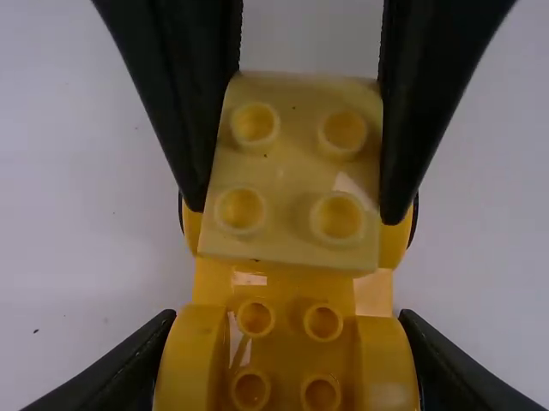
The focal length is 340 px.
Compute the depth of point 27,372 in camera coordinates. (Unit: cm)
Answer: 10.3 cm
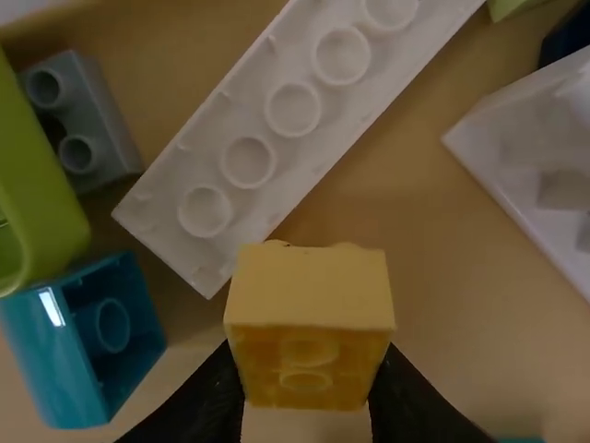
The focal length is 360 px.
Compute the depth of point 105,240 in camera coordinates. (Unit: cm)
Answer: 10.1 cm
